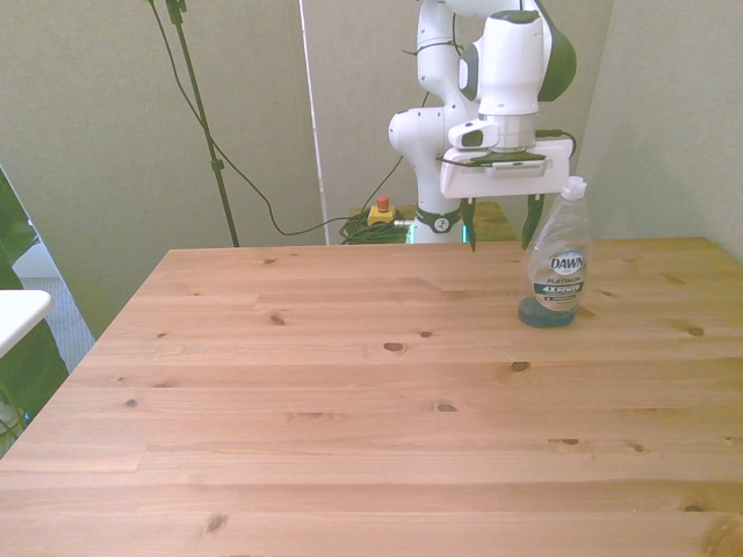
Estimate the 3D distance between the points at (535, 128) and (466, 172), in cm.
11.6
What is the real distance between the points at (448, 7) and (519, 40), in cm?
30.3
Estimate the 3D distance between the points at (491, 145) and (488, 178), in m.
0.057
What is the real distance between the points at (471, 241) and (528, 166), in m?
0.148
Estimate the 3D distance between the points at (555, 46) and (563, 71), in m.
0.038
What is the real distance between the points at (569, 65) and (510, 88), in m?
0.145
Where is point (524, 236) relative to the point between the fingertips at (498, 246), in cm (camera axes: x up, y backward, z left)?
1.7, 1.4, -3.9
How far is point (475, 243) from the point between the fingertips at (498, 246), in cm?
4.5
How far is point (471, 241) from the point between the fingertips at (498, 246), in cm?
5.1
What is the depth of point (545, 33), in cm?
71.9
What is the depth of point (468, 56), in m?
0.685
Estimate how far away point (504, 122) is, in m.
0.649
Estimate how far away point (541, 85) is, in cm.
70.9
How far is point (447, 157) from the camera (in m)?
0.699
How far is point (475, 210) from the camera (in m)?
0.741
